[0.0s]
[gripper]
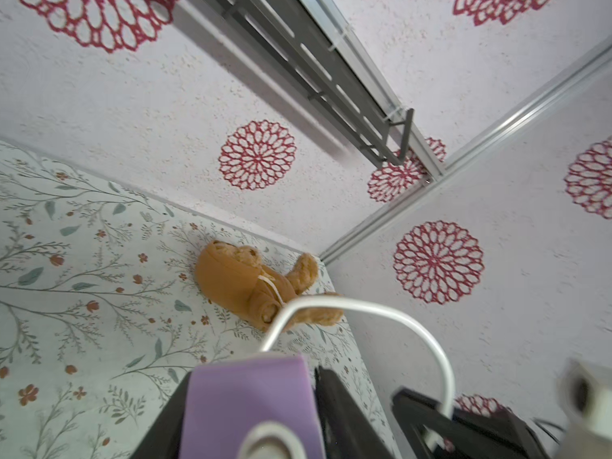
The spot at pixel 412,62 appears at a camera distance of 533 mm.
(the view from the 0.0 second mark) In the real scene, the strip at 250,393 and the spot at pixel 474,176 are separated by 856 mm, point to point.
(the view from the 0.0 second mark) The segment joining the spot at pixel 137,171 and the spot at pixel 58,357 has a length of 322 mm.
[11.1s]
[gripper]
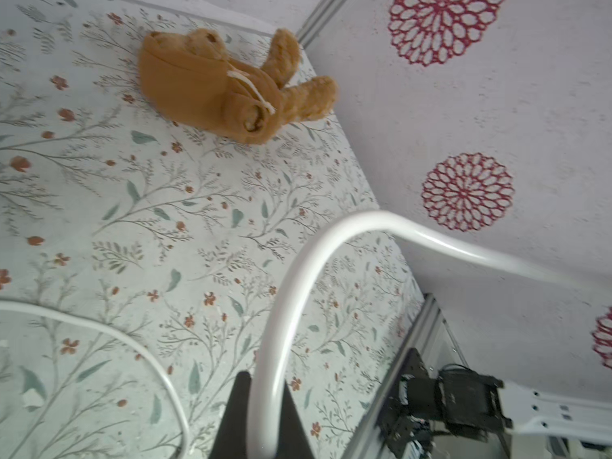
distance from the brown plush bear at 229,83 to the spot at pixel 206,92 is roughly 37 mm
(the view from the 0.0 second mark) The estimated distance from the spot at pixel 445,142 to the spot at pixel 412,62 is 268 mm.
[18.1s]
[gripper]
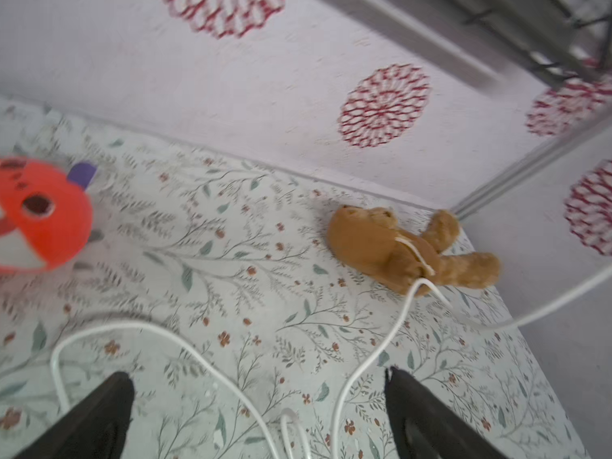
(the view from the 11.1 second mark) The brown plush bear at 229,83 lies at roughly 343 mm from the camera.
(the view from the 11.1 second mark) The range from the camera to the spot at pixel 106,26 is 332 mm.
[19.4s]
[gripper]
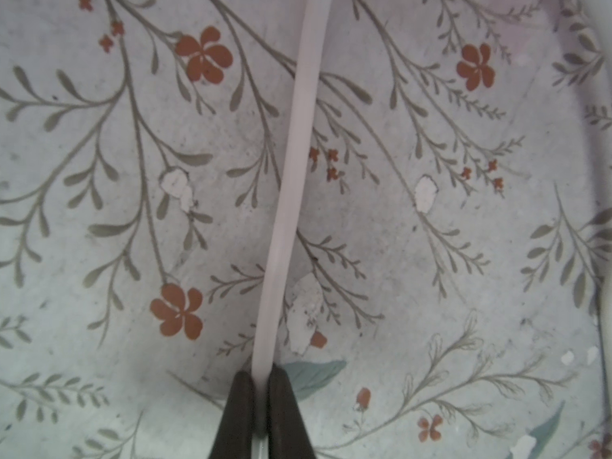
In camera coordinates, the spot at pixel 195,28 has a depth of 75 mm.
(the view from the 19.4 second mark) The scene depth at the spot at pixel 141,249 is 78 mm.
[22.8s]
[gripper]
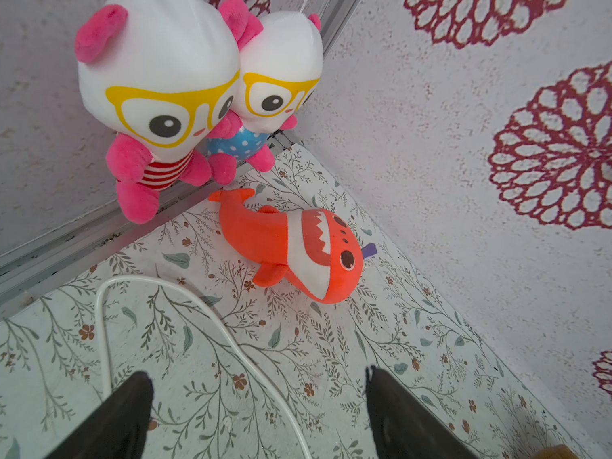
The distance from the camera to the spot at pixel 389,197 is 536 mm.
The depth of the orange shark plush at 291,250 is 314 mm.
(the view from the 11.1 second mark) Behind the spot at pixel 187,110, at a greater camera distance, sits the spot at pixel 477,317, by 429 mm.
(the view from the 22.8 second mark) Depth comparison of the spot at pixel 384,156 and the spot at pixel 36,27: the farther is the spot at pixel 384,156.
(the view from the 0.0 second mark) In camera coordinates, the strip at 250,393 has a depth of 72 mm.
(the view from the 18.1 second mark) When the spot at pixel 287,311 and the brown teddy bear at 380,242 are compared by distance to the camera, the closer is the spot at pixel 287,311.
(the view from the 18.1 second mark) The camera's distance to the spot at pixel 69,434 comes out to 56 mm.
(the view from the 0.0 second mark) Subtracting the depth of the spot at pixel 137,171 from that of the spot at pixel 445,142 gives 265 mm.
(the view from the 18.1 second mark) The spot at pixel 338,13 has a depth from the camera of 389 mm.
